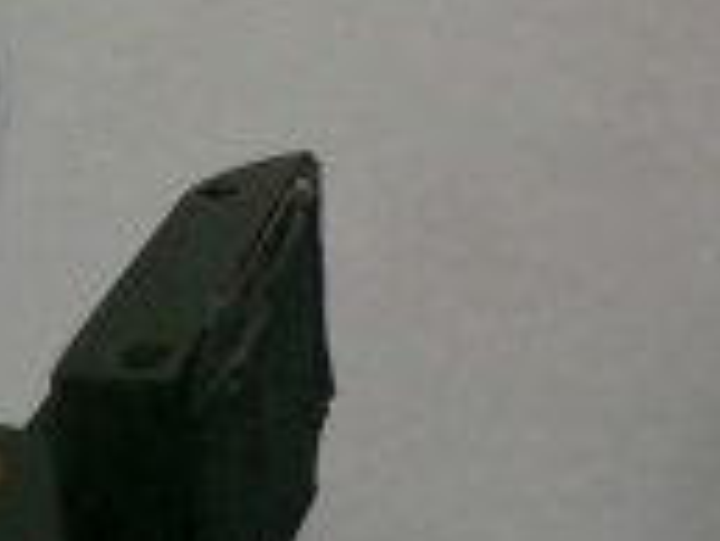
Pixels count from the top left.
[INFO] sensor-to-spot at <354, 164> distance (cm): 16.6
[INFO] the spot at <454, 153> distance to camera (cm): 16.3
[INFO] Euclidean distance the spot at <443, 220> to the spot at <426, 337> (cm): 1.7
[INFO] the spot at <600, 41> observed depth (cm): 16.5
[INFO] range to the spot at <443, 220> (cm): 15.8
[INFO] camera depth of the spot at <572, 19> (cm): 16.8
